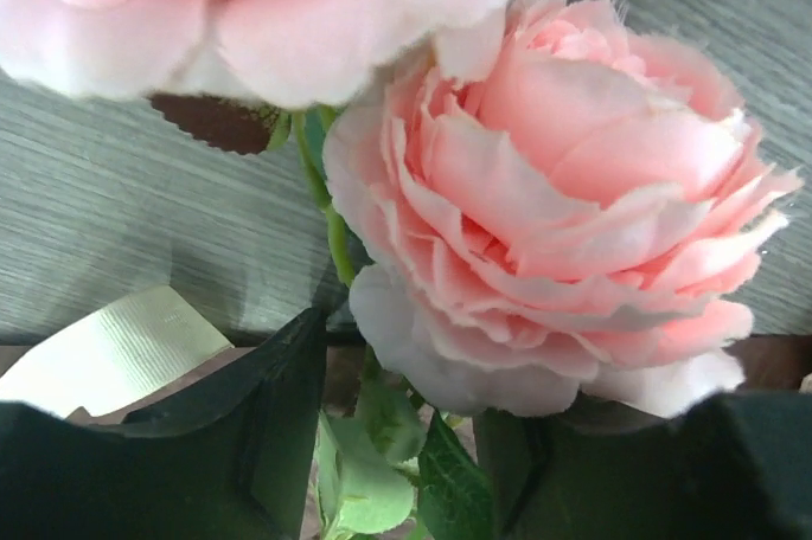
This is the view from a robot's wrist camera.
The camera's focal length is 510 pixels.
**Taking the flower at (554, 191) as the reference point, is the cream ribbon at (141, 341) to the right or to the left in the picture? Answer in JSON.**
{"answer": "left"}

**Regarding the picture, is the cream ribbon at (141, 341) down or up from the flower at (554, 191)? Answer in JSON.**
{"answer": "down"}

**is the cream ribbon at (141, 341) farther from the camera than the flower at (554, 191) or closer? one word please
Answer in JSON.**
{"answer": "farther"}

